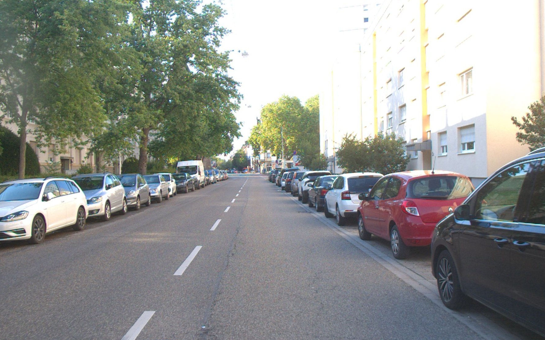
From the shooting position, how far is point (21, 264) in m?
8.97

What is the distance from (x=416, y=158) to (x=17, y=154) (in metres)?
25.5

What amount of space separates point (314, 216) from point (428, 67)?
19390mm

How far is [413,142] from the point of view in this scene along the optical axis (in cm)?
3688

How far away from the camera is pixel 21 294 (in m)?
6.49

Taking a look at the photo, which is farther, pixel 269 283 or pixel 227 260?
pixel 227 260

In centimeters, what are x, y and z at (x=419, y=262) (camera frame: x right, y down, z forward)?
(256, 153, 865)

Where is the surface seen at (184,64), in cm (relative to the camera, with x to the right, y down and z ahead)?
(-793, -910, 4483)

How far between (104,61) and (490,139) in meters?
17.6

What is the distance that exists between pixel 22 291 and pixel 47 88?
644 inches

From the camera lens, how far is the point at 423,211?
28.0 feet

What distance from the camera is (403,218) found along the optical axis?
870 centimetres

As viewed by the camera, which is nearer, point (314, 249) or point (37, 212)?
point (314, 249)

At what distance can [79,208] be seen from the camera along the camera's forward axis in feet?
44.3

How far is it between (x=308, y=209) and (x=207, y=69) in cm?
2617

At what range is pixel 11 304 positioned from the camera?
5.98 meters

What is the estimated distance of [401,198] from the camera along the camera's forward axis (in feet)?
29.7

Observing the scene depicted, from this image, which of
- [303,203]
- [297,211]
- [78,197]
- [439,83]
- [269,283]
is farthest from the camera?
[439,83]

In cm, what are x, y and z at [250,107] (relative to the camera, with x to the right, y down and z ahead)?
(-264, -724, 6076)

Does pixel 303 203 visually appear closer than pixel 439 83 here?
Yes

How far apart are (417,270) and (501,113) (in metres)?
17.7

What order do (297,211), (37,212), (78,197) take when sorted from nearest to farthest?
1. (37,212)
2. (78,197)
3. (297,211)

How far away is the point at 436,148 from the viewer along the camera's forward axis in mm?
30817
